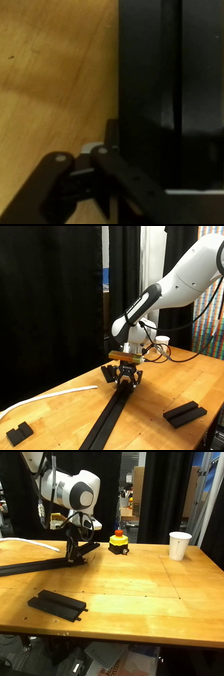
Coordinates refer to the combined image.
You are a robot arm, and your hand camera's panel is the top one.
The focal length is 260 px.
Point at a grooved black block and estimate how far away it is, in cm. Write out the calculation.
Pixel: (202, 75)
Edge pixels: (119, 78), (223, 78)
Span in pixels = 223 - 119 = 104 px
Real span ≈ 5.9 cm
Depth = focal length × real span / span in pixels = 260 × 5.9 / 104 = 14.8 cm
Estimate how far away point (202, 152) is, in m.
0.149
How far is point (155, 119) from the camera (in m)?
0.147
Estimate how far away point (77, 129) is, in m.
0.168
